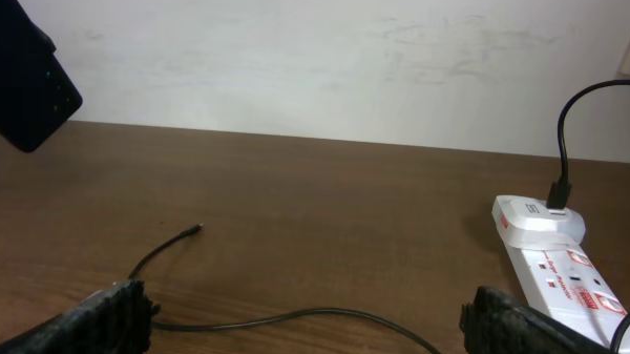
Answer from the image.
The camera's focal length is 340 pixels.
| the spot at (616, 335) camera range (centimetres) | 23.8 |
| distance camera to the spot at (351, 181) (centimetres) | 50.2 |
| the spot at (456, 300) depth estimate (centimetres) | 31.1 |
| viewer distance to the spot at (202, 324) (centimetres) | 28.8 |
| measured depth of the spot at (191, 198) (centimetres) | 46.0 |
